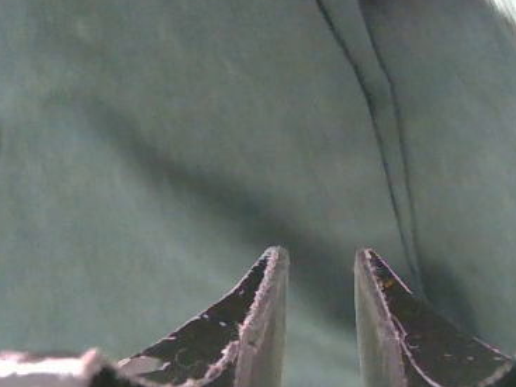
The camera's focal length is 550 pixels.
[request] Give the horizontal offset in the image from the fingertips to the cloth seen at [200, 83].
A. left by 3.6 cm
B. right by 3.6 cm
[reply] A
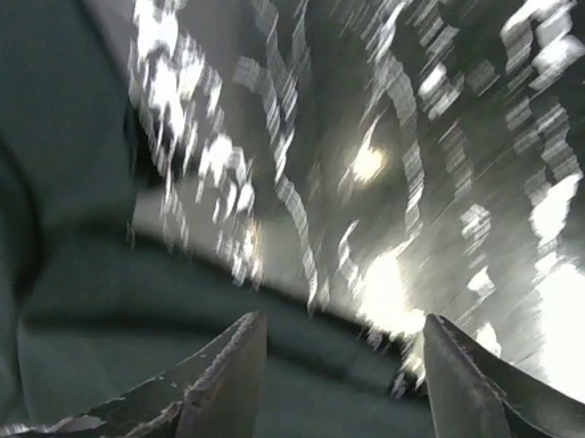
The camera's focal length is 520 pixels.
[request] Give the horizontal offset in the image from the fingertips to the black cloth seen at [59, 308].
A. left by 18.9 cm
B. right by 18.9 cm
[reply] A
